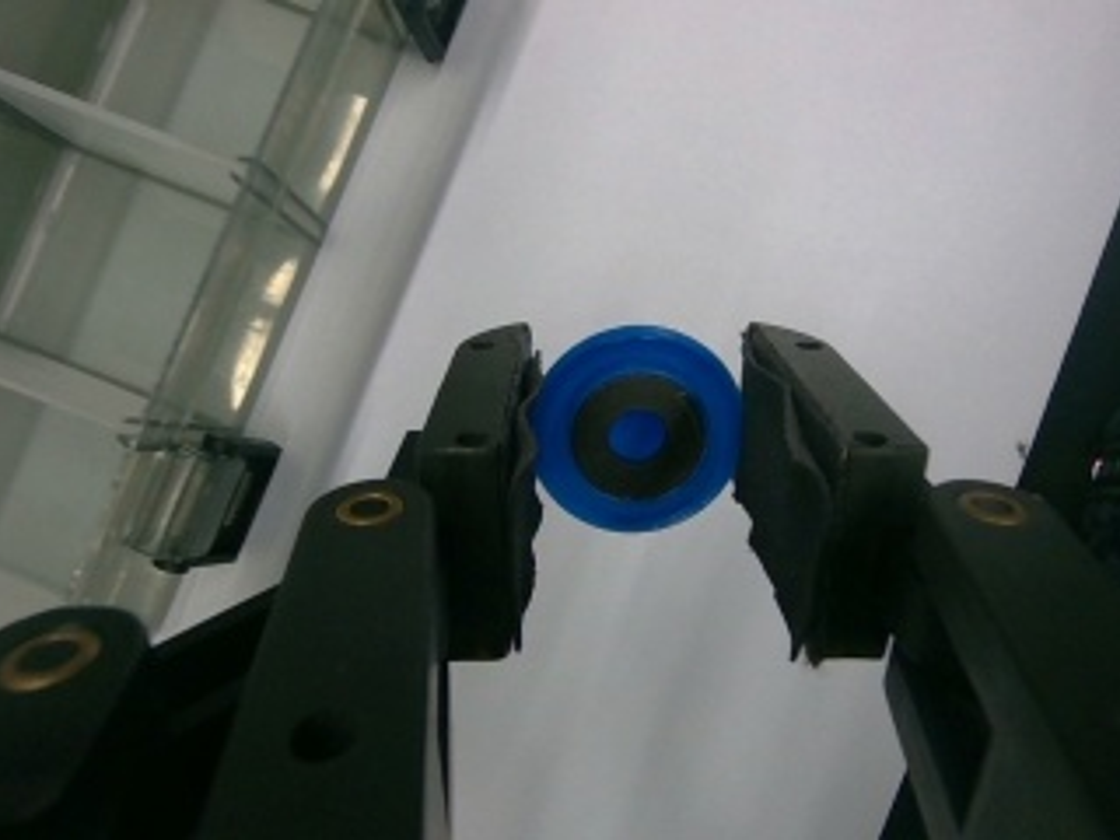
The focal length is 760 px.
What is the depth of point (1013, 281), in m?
0.170
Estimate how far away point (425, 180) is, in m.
0.172
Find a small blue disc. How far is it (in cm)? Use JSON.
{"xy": [635, 414], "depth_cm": 9.6}
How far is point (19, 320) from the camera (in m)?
0.171
